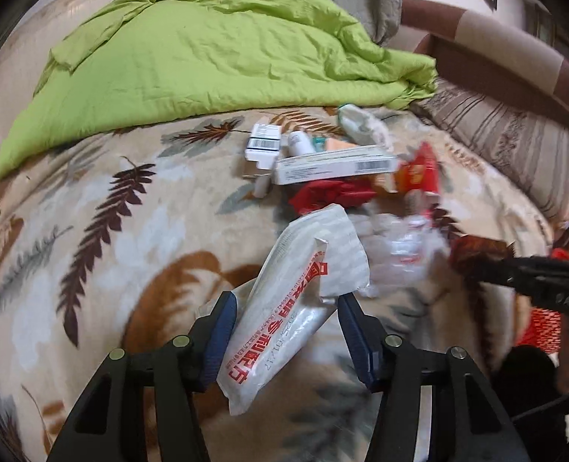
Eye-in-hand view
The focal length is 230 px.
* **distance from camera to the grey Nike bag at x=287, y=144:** not visible
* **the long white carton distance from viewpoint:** 19 centimetres
